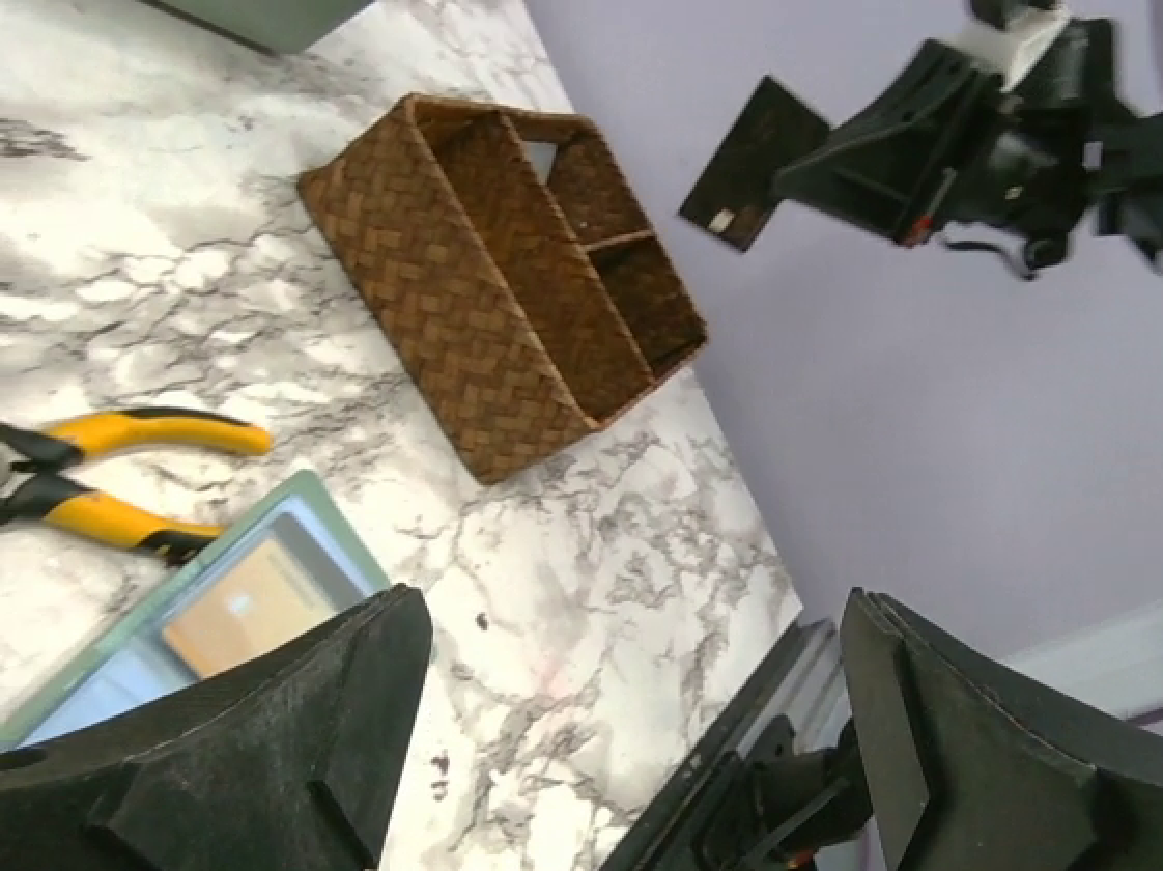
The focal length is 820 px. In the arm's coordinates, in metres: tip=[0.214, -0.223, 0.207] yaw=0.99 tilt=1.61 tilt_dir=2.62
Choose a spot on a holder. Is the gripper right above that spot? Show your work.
Holder: at (446, 301)
Spot straight below the gripper: (88, 851)
Error right in the picture ≈ 0.022 m
Error up in the picture ≈ 0.271 m
Picture right, in the arm's axes = (cos(yaw), sin(yaw)) = (cos(0.99), sin(0.99)) = (0.549, 0.836)
Picture up, in the arm's axes = (-sin(yaw), cos(yaw)) = (-0.836, 0.549)
Move = error right * picture right + error up * picture up = 0.022 * (0.549, 0.836) + 0.271 * (-0.836, 0.549) = (-0.214, 0.167) m
New position = tip + move = (0.214, -0.223) + (-0.214, 0.167) = (0.000, -0.056) m
Length of the move = sqrt((-0.214)^2 + 0.167^2) = 0.271 m
Lined up (within 0.02 m)? 0.271 >= 0.02, so no
